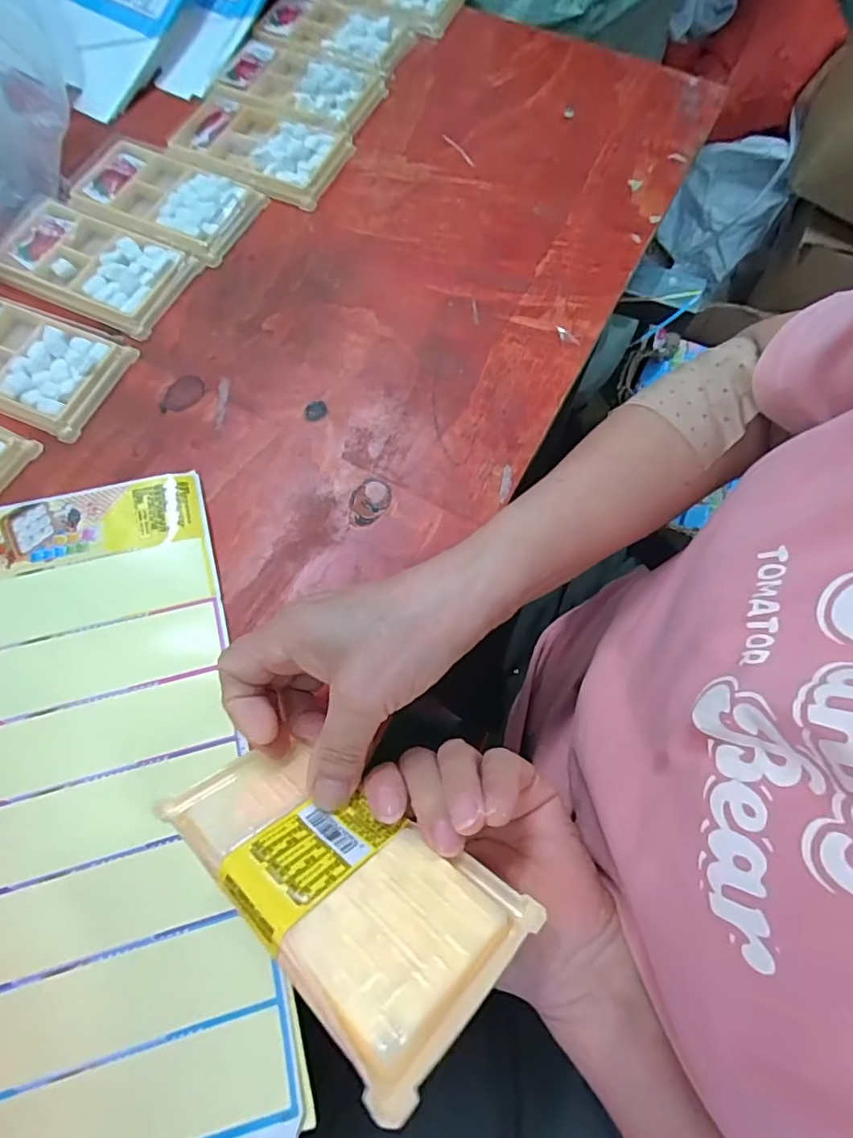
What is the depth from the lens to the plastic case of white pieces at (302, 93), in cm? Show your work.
Opposite edges: (229, 64), (376, 107)
Real span across the view: about 12.8 cm
Span in pixels = sqrt((376 - 229)^2 + (107 - 64)^2) = 153 px
Focal length: about 540 px
Depth = focal length * real span / span in pixels = 540 * 12.8 / 153 = 45.2 cm
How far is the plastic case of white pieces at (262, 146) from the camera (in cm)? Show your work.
Opposite edges: (185, 121), (336, 176)
Real span across the view: about 12.8 cm
Span in pixels = sqrt((336 - 185)^2 + (176 - 121)^2) = 161 px
Depth = focal length * real span / span in pixels = 540 * 12.8 / 161 = 42.9 cm
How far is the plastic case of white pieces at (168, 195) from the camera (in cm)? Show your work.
Opposite edges: (88, 165), (244, 233)
Real span across the view: about 12.9 cm
Span in pixels = sqrt((244 - 88)^2 + (233 - 165)^2) = 170 px
Depth = focal length * real span / span in pixels = 540 * 12.9 / 170 = 41.0 cm
